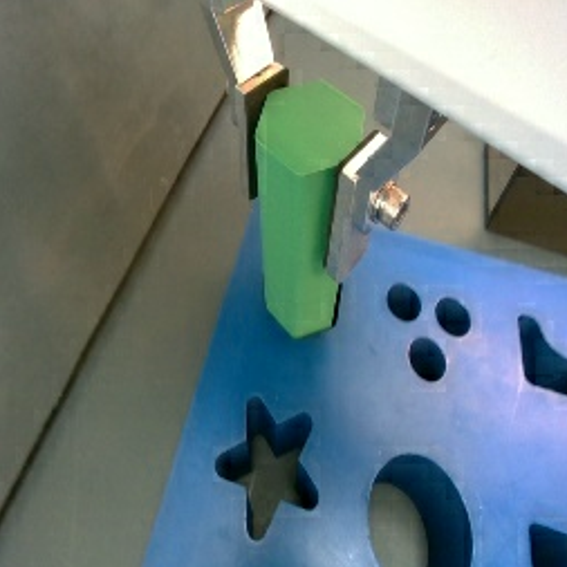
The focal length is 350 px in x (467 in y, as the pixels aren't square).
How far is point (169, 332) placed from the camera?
0.24 metres

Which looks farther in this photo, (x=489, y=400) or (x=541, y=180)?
(x=541, y=180)

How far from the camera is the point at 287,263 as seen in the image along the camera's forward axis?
0.15 metres

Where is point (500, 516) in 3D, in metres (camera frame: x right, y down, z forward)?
(0.093, 0.075, 0.150)

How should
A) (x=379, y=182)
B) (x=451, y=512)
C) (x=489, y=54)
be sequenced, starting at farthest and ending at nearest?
(x=451, y=512) → (x=379, y=182) → (x=489, y=54)

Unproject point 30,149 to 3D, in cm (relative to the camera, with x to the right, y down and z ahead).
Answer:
(-15.5, -6.2, 21.1)

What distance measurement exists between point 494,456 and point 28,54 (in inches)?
12.20

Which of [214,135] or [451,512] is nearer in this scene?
[451,512]

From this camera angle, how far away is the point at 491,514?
0.15m

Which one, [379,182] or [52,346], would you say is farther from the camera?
[52,346]

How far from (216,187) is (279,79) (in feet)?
0.55

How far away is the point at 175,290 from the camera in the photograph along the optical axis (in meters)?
0.25

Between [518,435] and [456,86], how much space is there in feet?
0.49

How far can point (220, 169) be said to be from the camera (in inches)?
12.13

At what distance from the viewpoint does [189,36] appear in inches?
12.59

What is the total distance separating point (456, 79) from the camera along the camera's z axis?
6.8cm

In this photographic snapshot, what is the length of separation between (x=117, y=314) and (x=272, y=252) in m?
0.14

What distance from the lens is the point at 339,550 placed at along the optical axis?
5.64 inches

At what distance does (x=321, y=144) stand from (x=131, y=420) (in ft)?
0.56

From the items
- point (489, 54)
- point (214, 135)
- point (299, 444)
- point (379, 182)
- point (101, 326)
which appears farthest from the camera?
point (214, 135)

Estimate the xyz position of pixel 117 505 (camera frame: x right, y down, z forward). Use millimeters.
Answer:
(-93, 94, 193)

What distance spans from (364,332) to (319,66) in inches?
10.78

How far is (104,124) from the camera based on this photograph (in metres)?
0.25
